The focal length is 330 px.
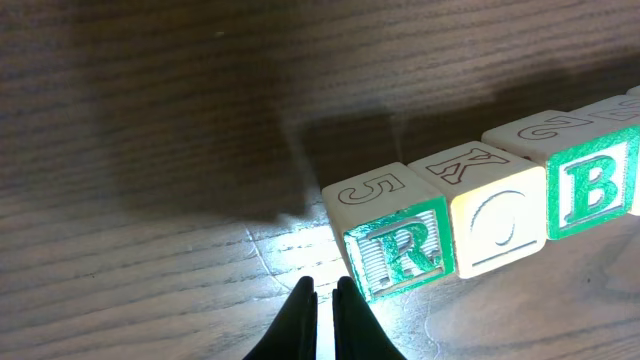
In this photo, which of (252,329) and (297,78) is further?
(252,329)

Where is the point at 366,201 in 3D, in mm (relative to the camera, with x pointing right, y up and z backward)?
(13, -6, -94)

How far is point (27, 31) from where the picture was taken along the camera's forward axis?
3.17 inches

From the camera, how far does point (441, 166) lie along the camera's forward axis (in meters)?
0.10

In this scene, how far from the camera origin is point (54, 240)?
3.91 inches

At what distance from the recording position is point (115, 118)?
9.1 cm

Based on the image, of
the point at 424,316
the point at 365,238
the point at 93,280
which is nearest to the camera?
the point at 365,238

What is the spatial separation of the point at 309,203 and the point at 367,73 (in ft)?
0.15

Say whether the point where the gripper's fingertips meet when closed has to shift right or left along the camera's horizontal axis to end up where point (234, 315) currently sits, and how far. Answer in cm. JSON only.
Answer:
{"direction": "left", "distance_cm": 3.2}

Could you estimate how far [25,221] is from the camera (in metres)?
0.10

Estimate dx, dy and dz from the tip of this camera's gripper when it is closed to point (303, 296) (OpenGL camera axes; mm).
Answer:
(-4, 5, 15)

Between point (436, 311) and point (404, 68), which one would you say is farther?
point (436, 311)

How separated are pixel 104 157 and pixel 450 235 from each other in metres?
0.10

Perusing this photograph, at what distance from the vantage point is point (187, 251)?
109mm

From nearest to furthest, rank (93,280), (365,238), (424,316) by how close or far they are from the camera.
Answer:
(365,238), (93,280), (424,316)

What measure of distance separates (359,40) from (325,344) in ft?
0.39

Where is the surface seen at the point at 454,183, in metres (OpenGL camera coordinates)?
(0.037, -0.001, -0.092)

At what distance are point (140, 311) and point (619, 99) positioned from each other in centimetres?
18.6

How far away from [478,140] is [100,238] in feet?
0.43

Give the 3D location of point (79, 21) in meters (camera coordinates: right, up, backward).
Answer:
(-0.062, 0.041, -0.082)

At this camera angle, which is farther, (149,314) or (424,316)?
(424,316)

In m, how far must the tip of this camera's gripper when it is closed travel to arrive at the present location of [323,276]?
0.03

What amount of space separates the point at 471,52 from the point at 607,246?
0.398ft

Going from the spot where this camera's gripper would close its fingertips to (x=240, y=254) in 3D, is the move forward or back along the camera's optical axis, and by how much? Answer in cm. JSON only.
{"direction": "forward", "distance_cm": 1.8}

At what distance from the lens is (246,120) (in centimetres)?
9.9

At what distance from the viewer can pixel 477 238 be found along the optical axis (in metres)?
0.09

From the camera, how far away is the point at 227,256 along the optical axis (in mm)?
113
